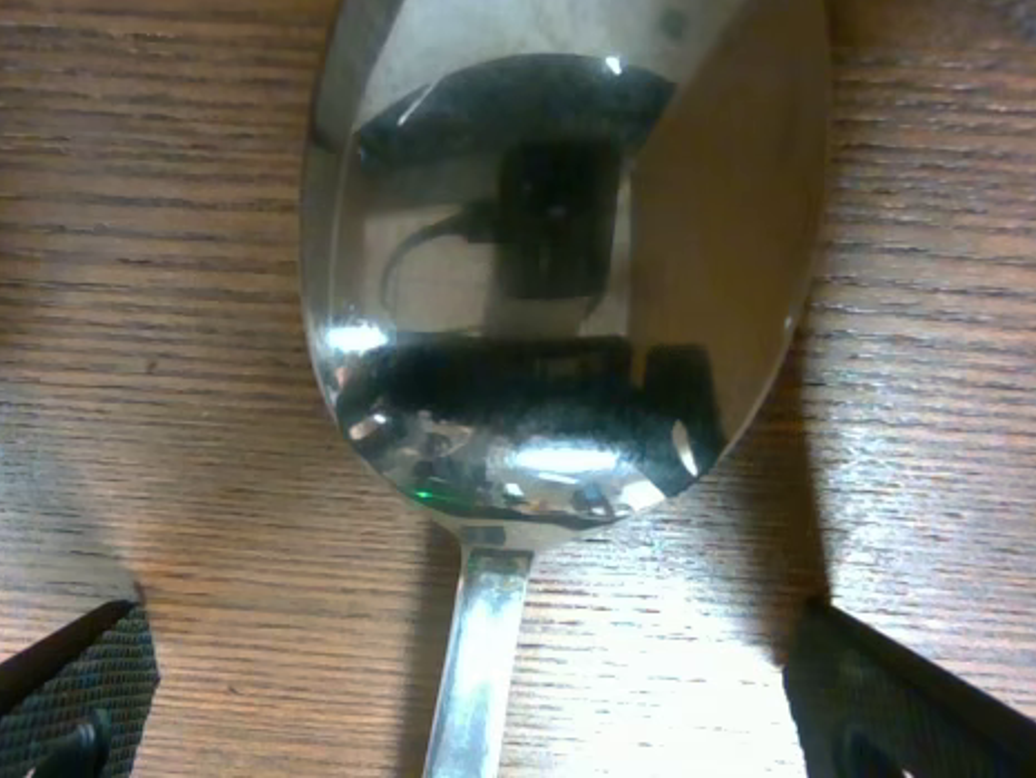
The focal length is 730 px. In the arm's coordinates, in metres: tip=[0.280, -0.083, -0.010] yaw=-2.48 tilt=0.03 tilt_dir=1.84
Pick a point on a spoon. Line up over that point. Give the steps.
Spoon: at (564, 161)
Where the gripper would land: (459, 639)
Offset right in the image ~ 0.008 m
Offset up in the image ~ 0.062 m
Image right, in the arm's axes = (cos(yaw), sin(yaw)) = (cos(-2.48), sin(-2.48)) = (-0.789, -0.614)
Image up, in the arm's axes = (-sin(yaw), cos(yaw)) = (0.614, -0.789)
Move = offset right * image right + offset up * image up = 0.008 * (-0.789, -0.614) + 0.062 * (0.614, -0.789) = (0.032, -0.054) m
New position = tip + move = (0.280, -0.083) + (0.032, -0.054) = (0.312, -0.137) m
Distance to move = sqrt(0.032**2 + (-0.054)**2) = 0.063 m
Lined up before moving (within 0.02 m)? 0.063 >= 0.02, so no
